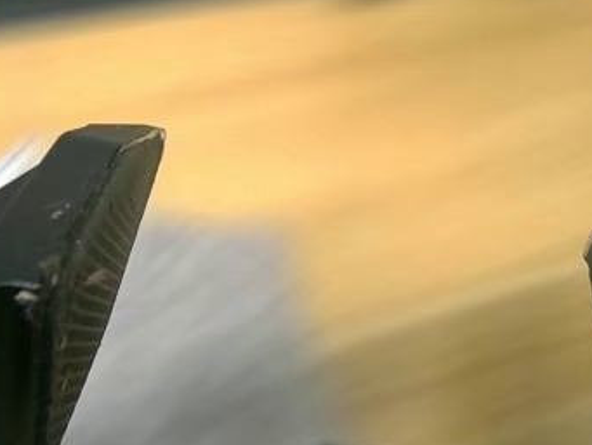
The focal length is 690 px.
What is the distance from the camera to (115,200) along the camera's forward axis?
0.260 ft

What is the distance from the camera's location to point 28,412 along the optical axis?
0.07 metres

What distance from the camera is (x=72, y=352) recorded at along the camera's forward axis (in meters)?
0.07

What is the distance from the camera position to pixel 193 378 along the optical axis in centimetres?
16.9

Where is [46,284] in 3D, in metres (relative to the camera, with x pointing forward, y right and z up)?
(0.064, -0.023, -0.006)

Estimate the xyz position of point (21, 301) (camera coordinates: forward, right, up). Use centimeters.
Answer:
(6.4, -2.5, -0.7)

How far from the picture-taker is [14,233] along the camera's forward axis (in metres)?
0.07

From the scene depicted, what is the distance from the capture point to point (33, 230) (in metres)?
0.07

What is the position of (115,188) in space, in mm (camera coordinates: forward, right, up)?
(79, -20, 4)

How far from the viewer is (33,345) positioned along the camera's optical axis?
0.07 m

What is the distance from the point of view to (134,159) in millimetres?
85

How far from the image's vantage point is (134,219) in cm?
9.0
